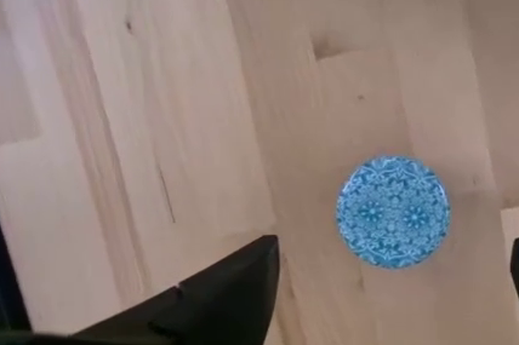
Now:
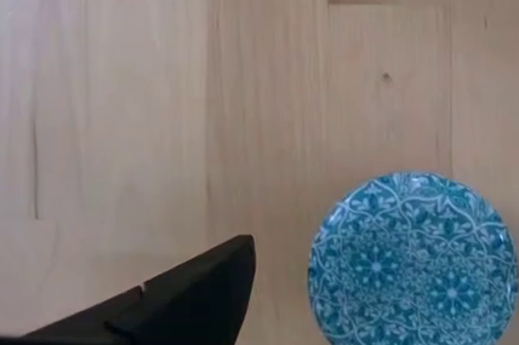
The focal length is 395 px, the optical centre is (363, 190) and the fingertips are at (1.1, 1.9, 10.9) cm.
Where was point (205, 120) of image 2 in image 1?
[258, 144]
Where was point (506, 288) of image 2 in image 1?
[442, 209]
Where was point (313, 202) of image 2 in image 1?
[331, 182]
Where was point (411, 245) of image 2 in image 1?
[388, 196]
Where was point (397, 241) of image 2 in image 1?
[380, 196]
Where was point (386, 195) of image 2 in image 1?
[369, 173]
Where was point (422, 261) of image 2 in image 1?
[395, 204]
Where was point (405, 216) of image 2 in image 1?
[381, 182]
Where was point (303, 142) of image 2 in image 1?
[318, 148]
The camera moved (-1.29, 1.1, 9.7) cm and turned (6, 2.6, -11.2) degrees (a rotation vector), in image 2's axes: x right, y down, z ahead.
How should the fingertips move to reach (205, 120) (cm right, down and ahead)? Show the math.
Match in image 1: (258, 144)
Lens distortion: small
Without the rotation = (258, 144) rotated by (-6, -2.6, 11.2) degrees = (247, 164)
Shift in y = 164 − 120 = 44 px
Pixels from centre = 164 − 190 = -26 px
Depth = (focal length × move down − pixels from centre × move ahead) / shift = (395 × 1.1 − (-26) × 9.7) / 44 = (434.5 − (-252.2)) / 44 = 686.7 / 44 = 15.6 cm
Right of the camera = (x − centre x) × depth / focal length = (205 − 363) × 15.6 / 395 = -6.2 cm
Down from the camera = (y − centre y) × depth / focal length = (120 − 190) × 15.6 / 395 = -2.8 cm
From the fingertips = (right, down, depth) − fingertips = (-6.2, -2.8, 15.6) − (1.1, 1.9, 10.9) = (-7.3, -4.7, 4.7) cm
Would closing now pinch that exact spot? no
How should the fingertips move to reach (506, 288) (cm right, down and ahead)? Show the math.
Match in image 1: (442, 209)
Lens distortion: small
Without the rotation = (442, 209) rotated by (-6, -2.6, 11.2) degrees = (415, 264)
Shift in x = 415 − 506 = -91 px
Pixels from centre = 415 − 363 = 52 px
Depth = (focal length × move right − pixels from centre × move ahead) / shift = (395 × (-1.29) − 52 × 9.7) / (-91) = (-509.55 − 504.4) / (-91) = -1013.95 / (-91) = 11.1 cm
Right of the camera = (x − centre x) × depth / focal length = (506 − 363) × 11.1 / 395 = 4.0 cm
Down from the camera = (y − centre y) × depth / focal length = (288 − 190) × 11.1 / 395 = 2.8 cm
From the fingertips = (right, down, depth) − fingertips = (4.0, 2.8, 11.1) − (1.1, 1.9, 10.9) = (2.9, 0.9, 0.2) cm
Would closing now pinch that exact spot? maybe
